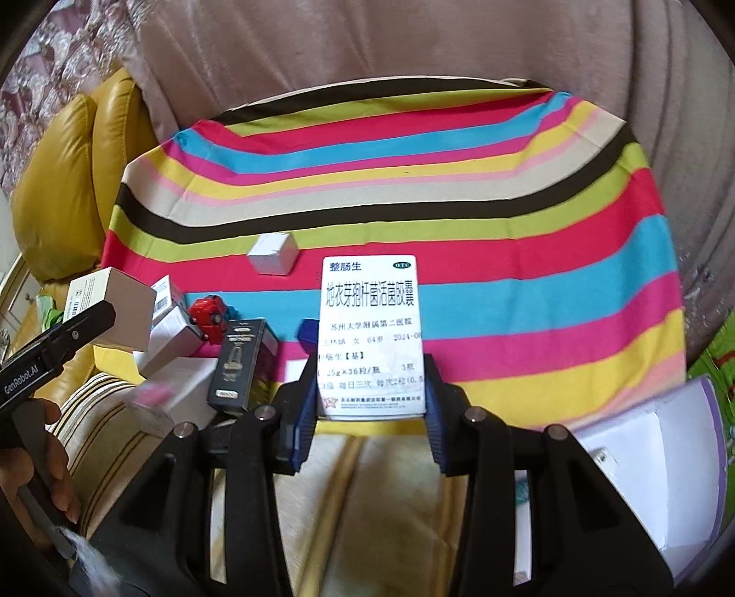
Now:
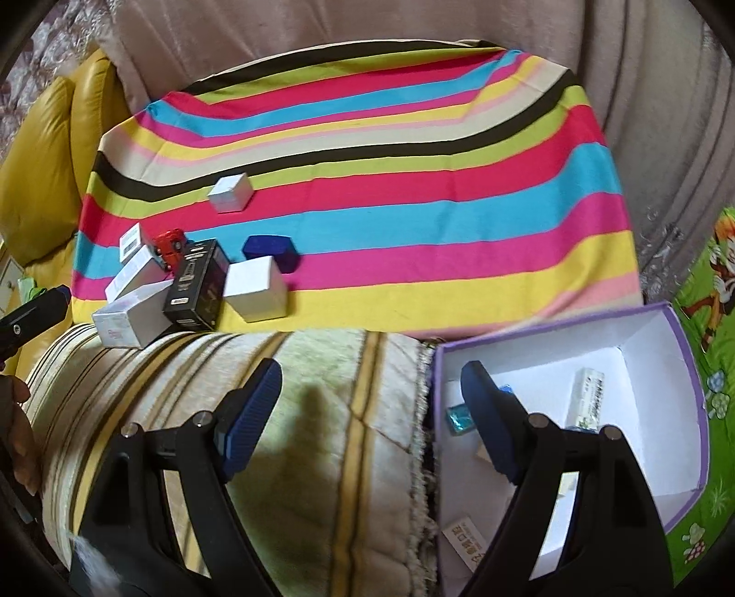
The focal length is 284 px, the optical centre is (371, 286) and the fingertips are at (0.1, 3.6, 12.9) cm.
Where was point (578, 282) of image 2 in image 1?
[637, 376]
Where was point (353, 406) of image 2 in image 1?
[438, 530]
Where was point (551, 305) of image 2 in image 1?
[612, 400]
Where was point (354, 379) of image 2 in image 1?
[438, 504]
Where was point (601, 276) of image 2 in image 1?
[655, 364]
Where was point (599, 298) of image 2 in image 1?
[652, 385]
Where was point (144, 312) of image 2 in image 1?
[185, 404]
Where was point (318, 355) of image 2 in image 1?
[399, 479]
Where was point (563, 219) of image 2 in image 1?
[626, 303]
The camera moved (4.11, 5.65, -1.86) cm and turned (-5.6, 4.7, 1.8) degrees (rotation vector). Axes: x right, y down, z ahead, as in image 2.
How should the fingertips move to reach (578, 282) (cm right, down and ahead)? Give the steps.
Match in image 1: (637, 376)
Lens distortion: too large to triangulate
Depth ≈ 18.8 cm
Right of the camera ≈ 17.0 cm
Down from the camera ≈ -0.3 cm
Offset = (right, down, depth) - fingertips = (17.0, -0.3, 18.8) - (0.1, 3.6, 12.9) = (16.9, -3.9, 5.9) cm
Is that point where the fingertips would close? no
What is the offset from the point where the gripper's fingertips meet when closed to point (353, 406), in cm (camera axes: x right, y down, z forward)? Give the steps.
Match in image 1: (438, 530)
Lens distortion: too large to triangulate
Depth ≈ 14.3 cm
Right of the camera ≈ -1.0 cm
Down from the camera ≈ 6.5 cm
Offset = (right, down, depth) - fingertips = (-1.0, 6.5, 14.3) - (0.1, 3.6, 12.9) = (-1.1, 2.9, 1.4) cm
Is that point where the fingertips would close? no
